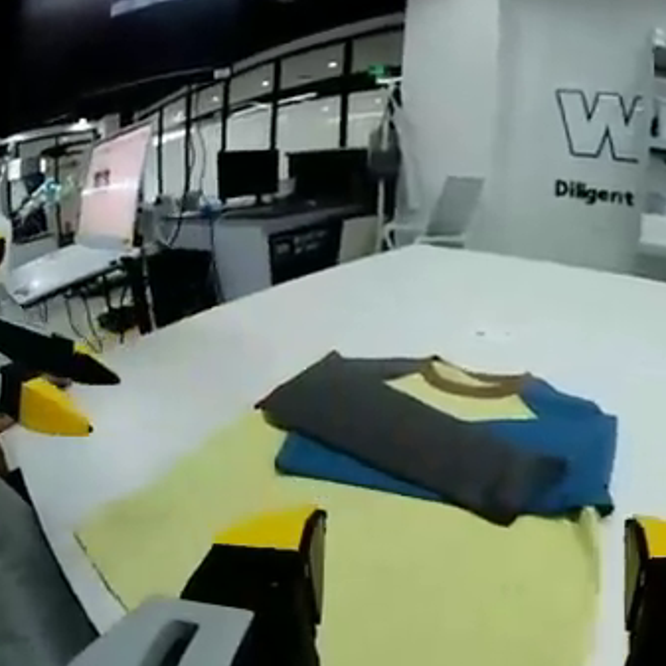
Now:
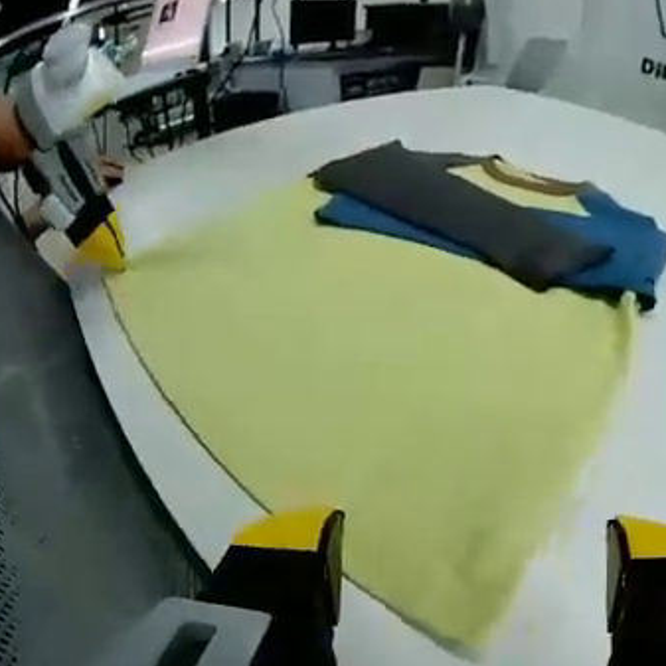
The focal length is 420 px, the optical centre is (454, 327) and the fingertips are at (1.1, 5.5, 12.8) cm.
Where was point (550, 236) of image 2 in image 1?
[504, 458]
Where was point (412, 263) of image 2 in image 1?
[379, 517]
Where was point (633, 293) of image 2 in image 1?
[592, 507]
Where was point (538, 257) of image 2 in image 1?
[499, 490]
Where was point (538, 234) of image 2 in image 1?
[492, 459]
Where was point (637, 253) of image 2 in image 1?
[588, 456]
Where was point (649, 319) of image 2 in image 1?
[610, 522]
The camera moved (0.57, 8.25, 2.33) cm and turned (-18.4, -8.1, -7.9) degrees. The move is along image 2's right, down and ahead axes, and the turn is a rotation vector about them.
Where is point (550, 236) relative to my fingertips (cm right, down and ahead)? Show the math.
Same point in image 1: (504, 458)
Lens distortion: too large to triangulate
Estimated depth ≈ 33.5 cm
Right of the camera ≈ 7.9 cm
Down from the camera ≈ -7.5 cm
Offset = (right, down, depth) - fingertips = (7.9, -7.5, 33.5) - (1.1, 5.5, 12.8) = (6.8, -13.0, 20.7) cm
Between the fingers? no
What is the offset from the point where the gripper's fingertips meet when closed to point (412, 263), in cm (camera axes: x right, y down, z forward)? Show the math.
Same point in image 1: (379, 517)
Lens distortion: too large to triangulate
Estimated depth ≈ 29.6 cm
Right of the camera = (x - centre x) * depth / focal length = (412 - 454) * 29.6 / 420 = -3.0 cm
Down from the camera = (y - centre y) * depth / focal length = (263 - 327) * 29.6 / 420 = -4.5 cm
Offset = (right, down, depth) - fingertips = (-3.0, -4.5, 29.6) - (1.1, 5.5, 12.8) = (-4.1, -10.0, 16.8) cm
Between the fingers? no
